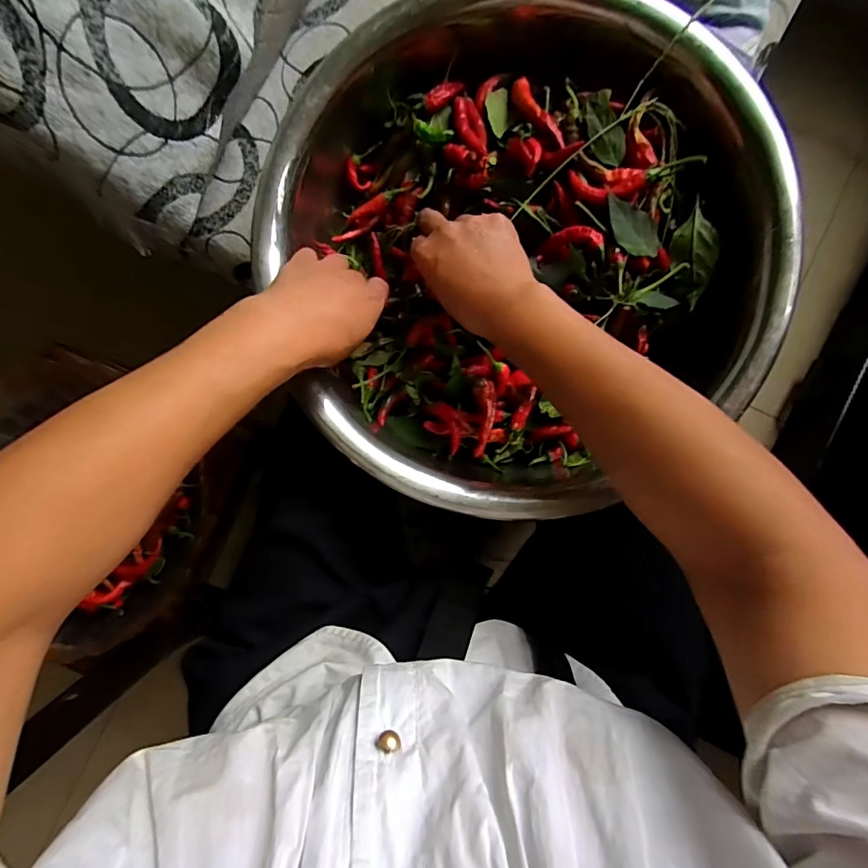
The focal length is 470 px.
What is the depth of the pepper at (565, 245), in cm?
37.3
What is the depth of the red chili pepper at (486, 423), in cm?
39.4
